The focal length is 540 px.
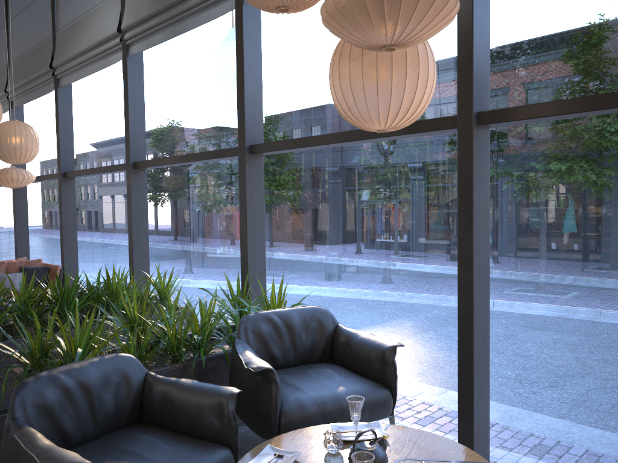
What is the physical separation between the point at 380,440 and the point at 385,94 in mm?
1425

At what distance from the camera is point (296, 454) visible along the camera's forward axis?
7.59 ft

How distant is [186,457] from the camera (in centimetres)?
246

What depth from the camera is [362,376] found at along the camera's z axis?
336 cm

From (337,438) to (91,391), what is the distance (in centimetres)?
126

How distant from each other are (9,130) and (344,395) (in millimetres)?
4693

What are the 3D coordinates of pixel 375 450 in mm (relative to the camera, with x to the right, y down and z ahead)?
(267, 877, 2146)

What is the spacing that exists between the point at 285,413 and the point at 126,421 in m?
0.85

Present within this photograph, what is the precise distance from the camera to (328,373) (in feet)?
11.0

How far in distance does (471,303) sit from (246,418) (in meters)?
1.44

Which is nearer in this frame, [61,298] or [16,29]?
[61,298]

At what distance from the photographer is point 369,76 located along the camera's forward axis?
7.05ft

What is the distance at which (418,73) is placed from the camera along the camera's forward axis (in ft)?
7.10

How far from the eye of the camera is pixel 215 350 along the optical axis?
403 centimetres

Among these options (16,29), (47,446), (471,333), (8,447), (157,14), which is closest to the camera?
(47,446)

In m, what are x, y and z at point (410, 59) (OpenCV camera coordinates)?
(0.40, -0.69, 2.14)

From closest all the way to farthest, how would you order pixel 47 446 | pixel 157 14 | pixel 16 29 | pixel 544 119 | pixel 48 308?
pixel 47 446, pixel 544 119, pixel 48 308, pixel 157 14, pixel 16 29

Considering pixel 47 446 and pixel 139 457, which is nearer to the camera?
pixel 47 446

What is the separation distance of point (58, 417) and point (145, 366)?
82 centimetres

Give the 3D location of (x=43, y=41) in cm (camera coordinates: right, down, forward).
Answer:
(-380, -272, 766)

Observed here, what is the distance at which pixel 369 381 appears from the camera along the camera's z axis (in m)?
3.25
